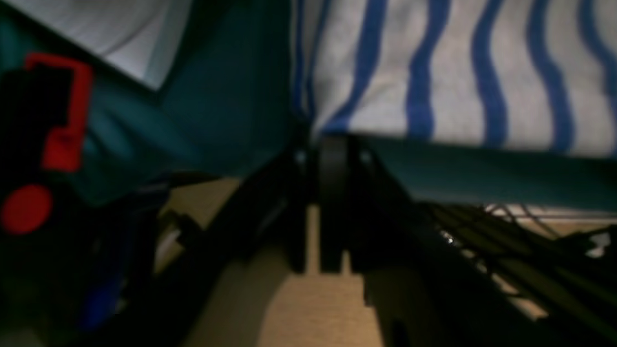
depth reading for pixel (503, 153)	158 millimetres
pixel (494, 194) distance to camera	161 millimetres
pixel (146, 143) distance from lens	182 millimetres
